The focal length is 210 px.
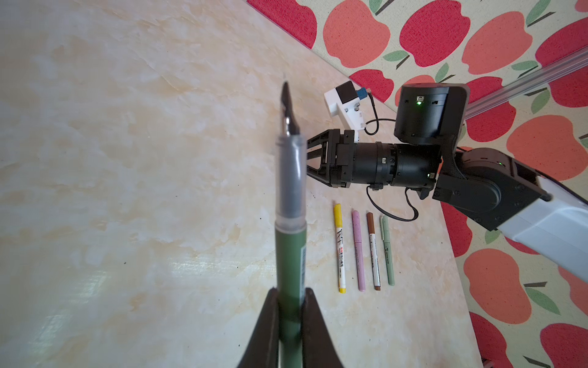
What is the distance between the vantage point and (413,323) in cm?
43.7

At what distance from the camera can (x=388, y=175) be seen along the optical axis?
275 mm

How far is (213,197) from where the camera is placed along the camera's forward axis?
27.0 centimetres

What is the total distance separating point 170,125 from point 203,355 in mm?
250

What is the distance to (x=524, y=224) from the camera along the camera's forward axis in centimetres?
21.0

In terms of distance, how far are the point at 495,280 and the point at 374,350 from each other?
0.55 metres

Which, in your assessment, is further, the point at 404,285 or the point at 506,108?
the point at 506,108

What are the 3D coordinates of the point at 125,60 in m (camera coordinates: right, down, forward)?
(-0.205, -0.139, 0.257)

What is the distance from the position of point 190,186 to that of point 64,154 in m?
0.12

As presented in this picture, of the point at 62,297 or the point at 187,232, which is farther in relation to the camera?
the point at 187,232

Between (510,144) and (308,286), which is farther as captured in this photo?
(510,144)

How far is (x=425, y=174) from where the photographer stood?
26.1 centimetres

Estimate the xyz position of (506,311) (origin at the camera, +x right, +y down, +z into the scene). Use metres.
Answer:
(0.622, 0.353, 0.589)

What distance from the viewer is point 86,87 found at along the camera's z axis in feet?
0.74

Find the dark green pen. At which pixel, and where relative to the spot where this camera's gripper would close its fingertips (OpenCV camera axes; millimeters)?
[290,255], offset (1, -26, -21)

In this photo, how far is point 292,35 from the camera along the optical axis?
1.712 feet

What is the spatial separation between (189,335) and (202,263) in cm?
6.6

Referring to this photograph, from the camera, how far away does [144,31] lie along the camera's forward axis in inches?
11.12
